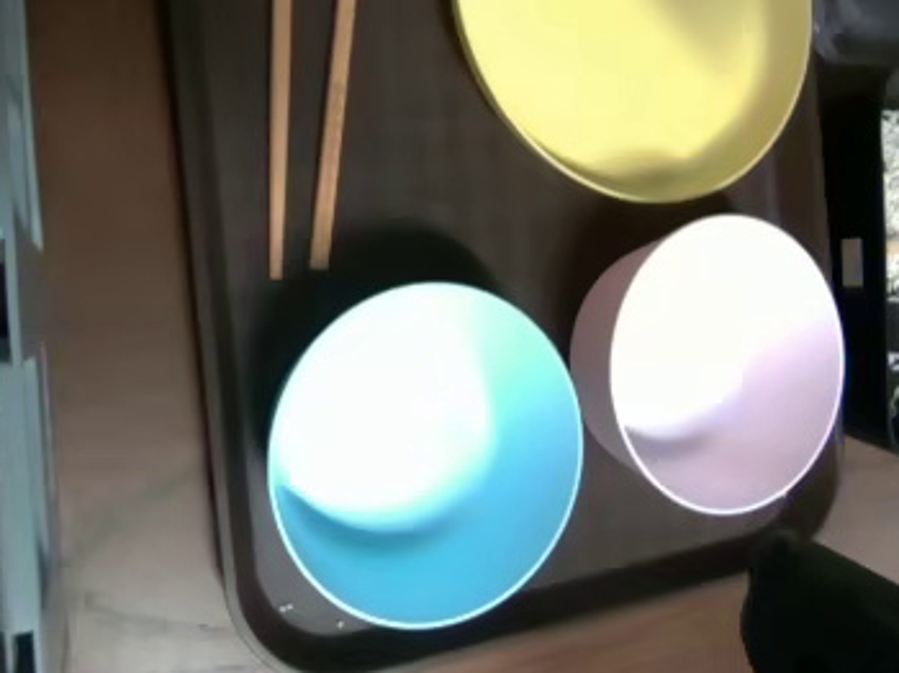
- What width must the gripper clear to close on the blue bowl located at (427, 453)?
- 11.6 centimetres
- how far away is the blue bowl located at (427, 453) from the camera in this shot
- 33.4 centimetres
